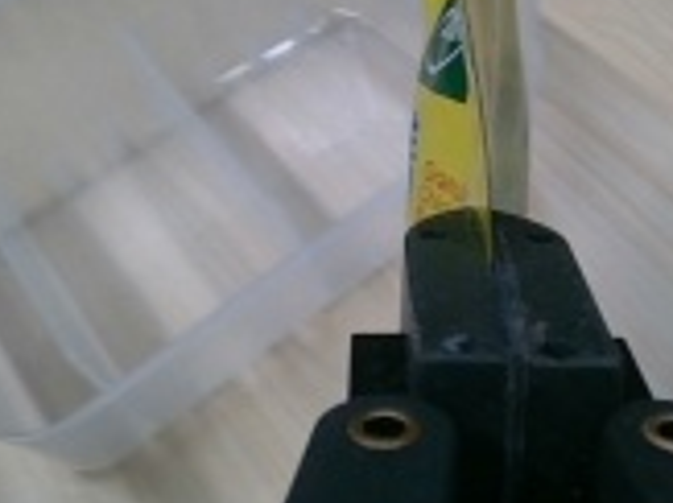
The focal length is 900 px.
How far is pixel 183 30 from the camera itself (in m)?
0.38

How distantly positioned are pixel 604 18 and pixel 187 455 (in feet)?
0.84

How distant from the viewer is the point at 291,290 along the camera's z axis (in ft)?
1.00

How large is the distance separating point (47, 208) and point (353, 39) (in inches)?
6.02

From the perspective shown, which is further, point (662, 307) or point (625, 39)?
point (625, 39)

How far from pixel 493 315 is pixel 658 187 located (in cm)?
27.7

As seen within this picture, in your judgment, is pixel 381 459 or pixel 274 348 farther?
pixel 274 348

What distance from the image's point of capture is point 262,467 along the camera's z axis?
30.7 cm

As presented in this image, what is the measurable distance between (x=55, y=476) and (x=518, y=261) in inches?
10.40

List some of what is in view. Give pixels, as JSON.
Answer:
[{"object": "pouch", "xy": [464, 30]}]

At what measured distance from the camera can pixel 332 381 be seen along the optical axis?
1.047 ft

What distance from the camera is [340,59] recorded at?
404 mm

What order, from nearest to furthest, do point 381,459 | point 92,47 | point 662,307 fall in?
point 381,459 → point 662,307 → point 92,47

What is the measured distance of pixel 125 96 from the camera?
38.2 centimetres

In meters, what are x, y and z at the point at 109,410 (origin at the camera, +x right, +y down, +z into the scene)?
(-0.068, 0.048, 0.279)

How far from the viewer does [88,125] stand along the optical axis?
380mm

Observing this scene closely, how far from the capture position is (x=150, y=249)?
0.37 metres

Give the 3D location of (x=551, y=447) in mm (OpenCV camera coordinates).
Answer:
(19, 17, 78)
